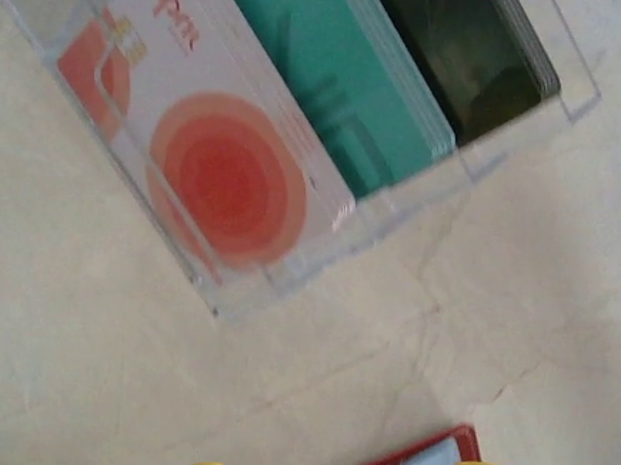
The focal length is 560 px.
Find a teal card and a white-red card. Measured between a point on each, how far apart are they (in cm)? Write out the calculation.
Teal card: at (343, 80), depth ≈ 15.3 cm
White-red card: at (214, 151), depth ≈ 16.0 cm
Gap across the image ≈ 4.1 cm
Depth gap = 16.0 - 15.3 = 0.7 cm
Straight-line distance = √(gap across the image² + depth gap²) = √(4.1² + 0.7²) = 4.2 cm
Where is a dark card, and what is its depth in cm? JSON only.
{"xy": [471, 37], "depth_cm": 15.0}
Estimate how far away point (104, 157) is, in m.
0.176
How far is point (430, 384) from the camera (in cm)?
24.2
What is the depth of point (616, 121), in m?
0.413
